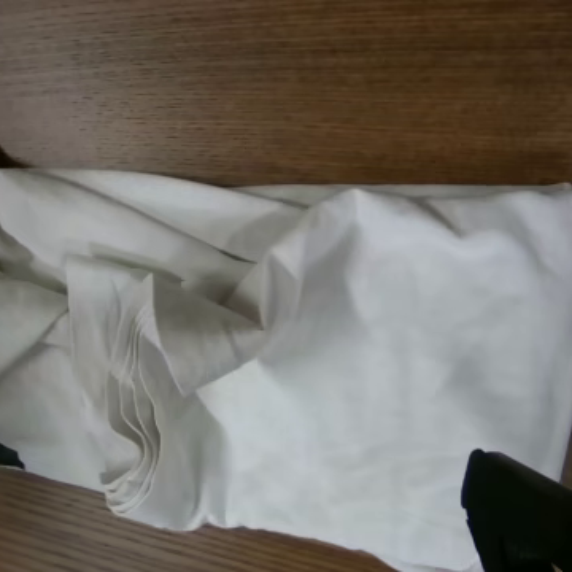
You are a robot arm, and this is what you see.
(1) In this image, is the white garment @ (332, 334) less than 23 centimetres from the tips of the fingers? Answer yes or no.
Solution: Yes
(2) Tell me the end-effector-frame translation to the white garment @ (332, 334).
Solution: Right: 4.3 centimetres, down: 3.6 centimetres and forward: 11.4 centimetres
